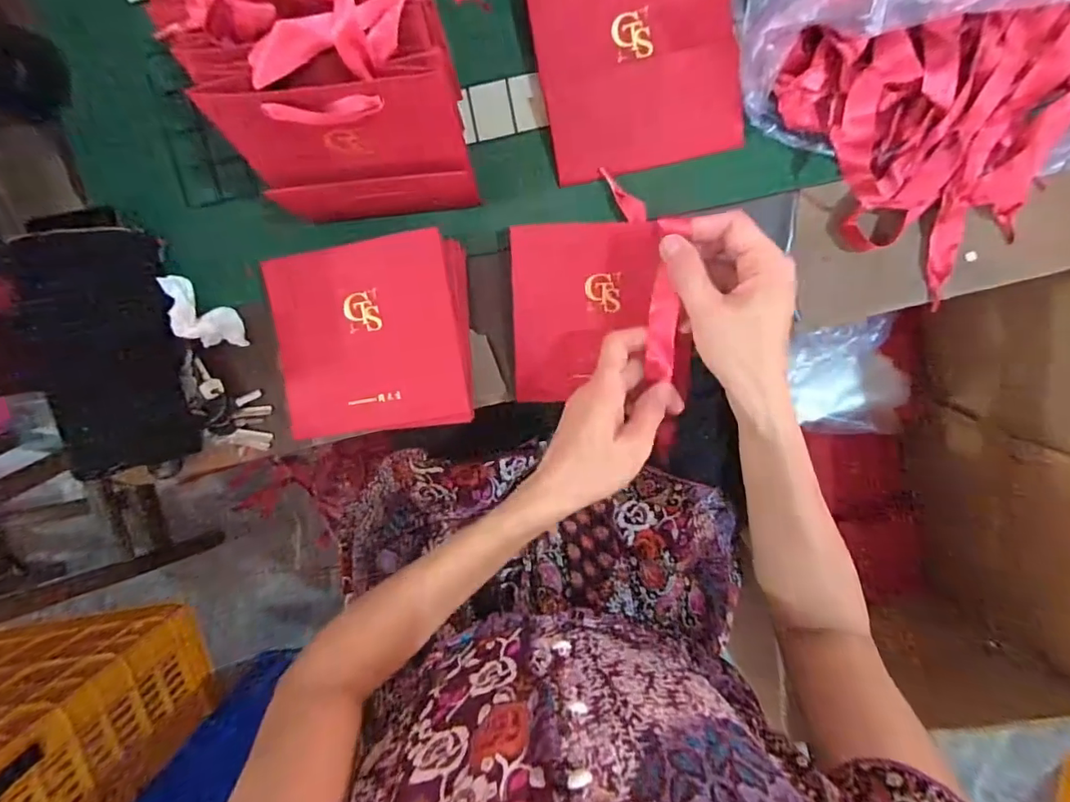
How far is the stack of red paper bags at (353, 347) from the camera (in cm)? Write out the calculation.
Endpoints: (278, 351), (468, 318)
Actual size: about 15.4 cm
Apparent size = sqrt((468 - 278)^2 + (351 - 318)^2) = 193 px
Focal length: about 510 px
Distance from the camera = focal length * actual size / apparent size = 510 * 15.4 / 193 = 40.7 cm
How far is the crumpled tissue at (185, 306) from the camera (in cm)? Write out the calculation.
Endpoints: (156, 280), (249, 341)
Actual size: about 9.2 cm
Apparent size = sqrt((249 - 156)^2 + (341 - 280)^2) = 111 px
Distance from the camera = focal length * actual size / apparent size = 510 * 9.2 / 111 = 42.3 cm
